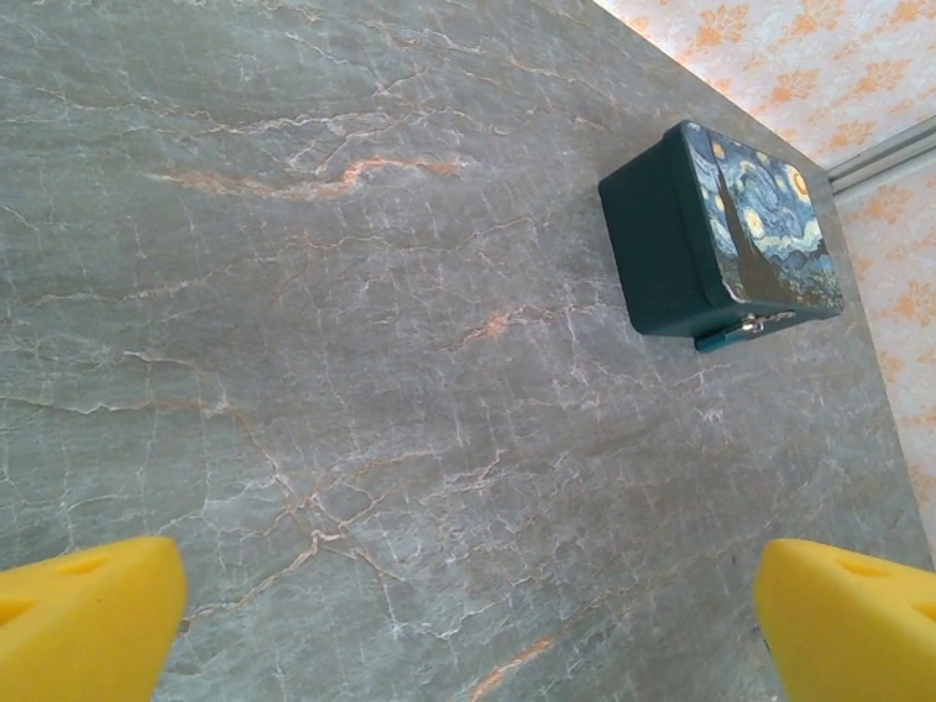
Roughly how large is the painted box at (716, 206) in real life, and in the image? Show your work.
Real size: about 15.9 cm
Edge pixels: (697, 125), (749, 338)
Size in the image = sqrt((749 - 697)^2 + (338 - 125)^2) = 219 px
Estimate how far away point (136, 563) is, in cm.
8.2
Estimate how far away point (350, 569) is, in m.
0.24
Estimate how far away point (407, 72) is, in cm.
34.8
